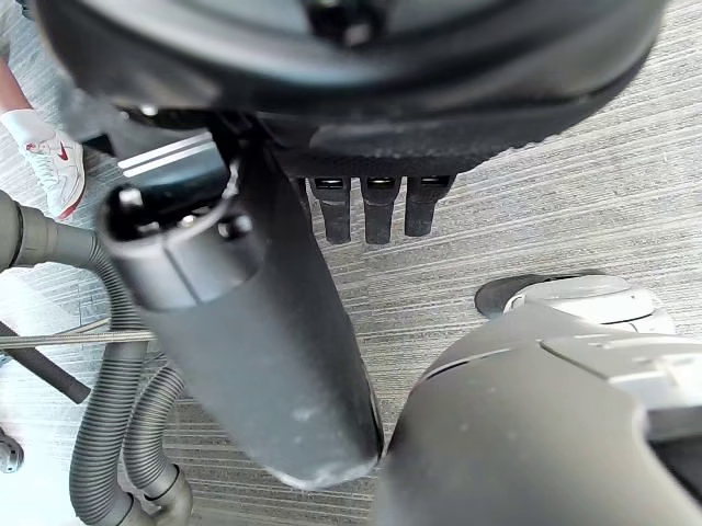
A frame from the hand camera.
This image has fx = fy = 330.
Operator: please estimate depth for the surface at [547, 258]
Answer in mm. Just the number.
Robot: 546
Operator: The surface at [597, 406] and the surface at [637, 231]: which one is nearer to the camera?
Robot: surface at [597, 406]
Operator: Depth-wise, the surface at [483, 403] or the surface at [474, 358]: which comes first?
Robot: surface at [483, 403]
